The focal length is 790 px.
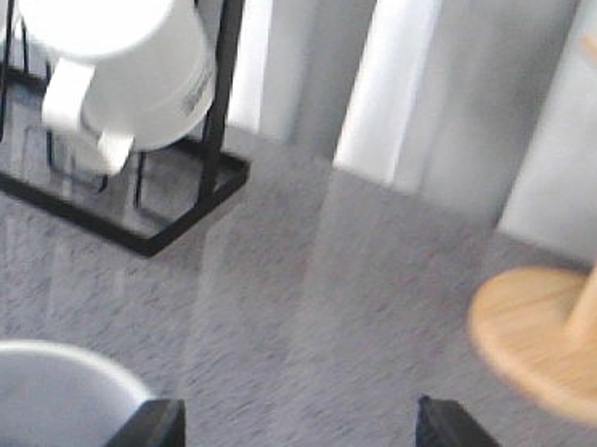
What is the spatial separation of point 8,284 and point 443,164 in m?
0.341

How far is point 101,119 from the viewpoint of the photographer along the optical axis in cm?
41.9

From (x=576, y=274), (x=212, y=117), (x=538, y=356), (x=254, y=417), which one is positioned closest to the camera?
(x=254, y=417)

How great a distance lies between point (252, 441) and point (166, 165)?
0.247 metres

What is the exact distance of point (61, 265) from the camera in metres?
0.439

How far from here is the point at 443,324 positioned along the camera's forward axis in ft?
1.534

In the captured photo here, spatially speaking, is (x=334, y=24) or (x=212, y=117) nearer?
(x=212, y=117)

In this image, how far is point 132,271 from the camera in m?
0.448

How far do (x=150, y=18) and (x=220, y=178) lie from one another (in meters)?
0.181

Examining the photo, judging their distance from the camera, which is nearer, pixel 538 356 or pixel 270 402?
pixel 270 402

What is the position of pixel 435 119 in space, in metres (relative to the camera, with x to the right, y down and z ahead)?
(0.102, -0.077, 0.595)

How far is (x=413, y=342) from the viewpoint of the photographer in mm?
447

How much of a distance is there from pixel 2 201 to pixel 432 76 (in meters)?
0.303

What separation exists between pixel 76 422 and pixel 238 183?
12.53 inches

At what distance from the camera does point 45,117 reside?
15.47 inches

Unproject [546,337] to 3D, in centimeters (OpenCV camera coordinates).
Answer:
(14.3, 6.6, 45.6)

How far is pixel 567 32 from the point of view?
537 mm

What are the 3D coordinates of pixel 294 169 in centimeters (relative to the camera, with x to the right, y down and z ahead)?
(-0.3, -4.1, 59.8)

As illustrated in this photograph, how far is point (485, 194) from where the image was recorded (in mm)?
608

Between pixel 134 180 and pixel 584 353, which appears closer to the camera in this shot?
pixel 584 353

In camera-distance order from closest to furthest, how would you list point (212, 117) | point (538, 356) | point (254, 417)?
point (254, 417), point (538, 356), point (212, 117)

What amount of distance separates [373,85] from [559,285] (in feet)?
0.648

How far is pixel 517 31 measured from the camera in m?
0.571
